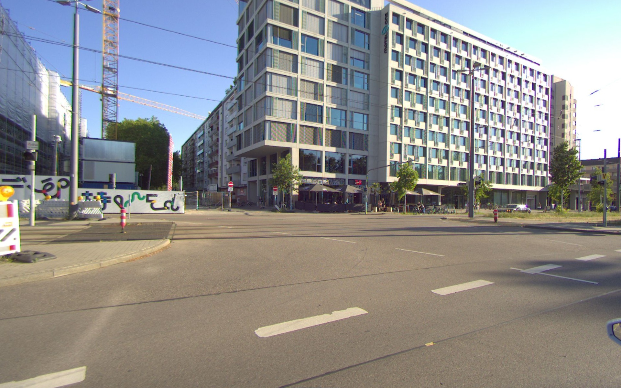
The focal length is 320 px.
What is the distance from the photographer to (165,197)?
3008 cm

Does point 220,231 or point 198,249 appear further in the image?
point 220,231

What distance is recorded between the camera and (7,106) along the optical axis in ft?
125

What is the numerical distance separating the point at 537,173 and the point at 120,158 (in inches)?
3284

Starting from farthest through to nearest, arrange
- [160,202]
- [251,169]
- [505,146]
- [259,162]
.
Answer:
[505,146]
[251,169]
[259,162]
[160,202]

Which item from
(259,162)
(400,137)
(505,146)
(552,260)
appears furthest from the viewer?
(505,146)

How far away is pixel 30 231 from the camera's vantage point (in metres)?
10.7

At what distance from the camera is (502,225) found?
16.2 m

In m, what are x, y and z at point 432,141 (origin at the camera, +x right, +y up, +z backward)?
(20.79, 9.20, -55.10)

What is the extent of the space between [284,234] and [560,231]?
1225 cm

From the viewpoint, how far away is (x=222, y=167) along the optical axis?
7973 centimetres

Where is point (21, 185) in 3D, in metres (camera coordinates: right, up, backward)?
(-23.41, 0.81, -25.62)

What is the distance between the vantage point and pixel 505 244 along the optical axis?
995 centimetres

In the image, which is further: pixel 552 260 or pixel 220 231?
pixel 220 231

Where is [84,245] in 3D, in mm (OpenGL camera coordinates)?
(-5067, -1061, -7079)

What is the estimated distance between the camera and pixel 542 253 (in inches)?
335

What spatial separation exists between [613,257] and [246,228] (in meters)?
11.5

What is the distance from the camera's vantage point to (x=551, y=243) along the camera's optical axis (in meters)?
10.4

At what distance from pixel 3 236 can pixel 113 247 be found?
5441 millimetres

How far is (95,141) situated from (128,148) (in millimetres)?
3886

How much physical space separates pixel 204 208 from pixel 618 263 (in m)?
32.8

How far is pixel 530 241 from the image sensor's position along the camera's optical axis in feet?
35.0

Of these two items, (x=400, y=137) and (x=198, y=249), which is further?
(x=400, y=137)
